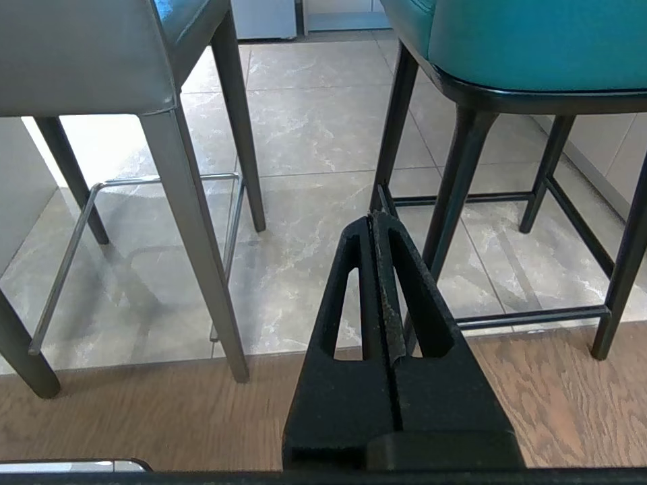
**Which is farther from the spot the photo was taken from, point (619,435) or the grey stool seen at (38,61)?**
point (619,435)

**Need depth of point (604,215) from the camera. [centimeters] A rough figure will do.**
114

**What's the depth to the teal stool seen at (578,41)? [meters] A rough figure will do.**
0.40

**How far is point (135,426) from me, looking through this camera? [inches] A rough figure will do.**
30

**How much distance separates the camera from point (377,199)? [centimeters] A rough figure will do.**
99

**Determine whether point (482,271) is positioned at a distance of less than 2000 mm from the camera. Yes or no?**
Yes

